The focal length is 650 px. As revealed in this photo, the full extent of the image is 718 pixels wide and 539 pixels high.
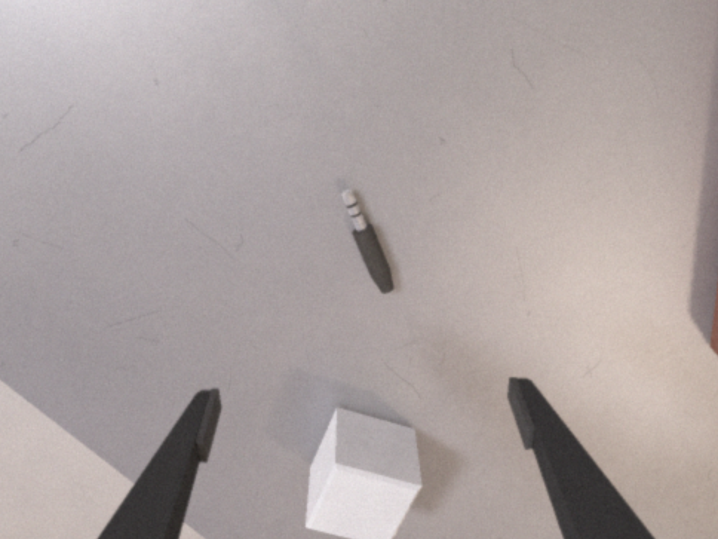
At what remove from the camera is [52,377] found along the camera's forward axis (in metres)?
0.239

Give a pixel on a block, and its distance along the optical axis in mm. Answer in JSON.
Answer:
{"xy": [362, 478], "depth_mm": 220}

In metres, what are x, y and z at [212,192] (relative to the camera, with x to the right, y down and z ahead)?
(-0.047, -0.025, 0.207)

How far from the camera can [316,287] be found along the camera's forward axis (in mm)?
223

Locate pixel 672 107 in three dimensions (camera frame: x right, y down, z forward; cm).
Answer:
(9.6, -5.0, 19.5)

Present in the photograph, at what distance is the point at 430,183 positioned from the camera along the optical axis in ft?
0.676

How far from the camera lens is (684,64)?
0.622ft

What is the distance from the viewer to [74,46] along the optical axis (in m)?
0.187

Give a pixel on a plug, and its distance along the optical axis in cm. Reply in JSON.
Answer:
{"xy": [370, 247], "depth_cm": 20.8}

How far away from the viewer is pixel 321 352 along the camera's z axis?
0.771ft

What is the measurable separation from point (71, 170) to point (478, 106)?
0.419 ft

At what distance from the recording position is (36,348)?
0.233m

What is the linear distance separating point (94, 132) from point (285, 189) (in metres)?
0.060

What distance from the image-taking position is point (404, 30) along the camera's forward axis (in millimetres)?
185
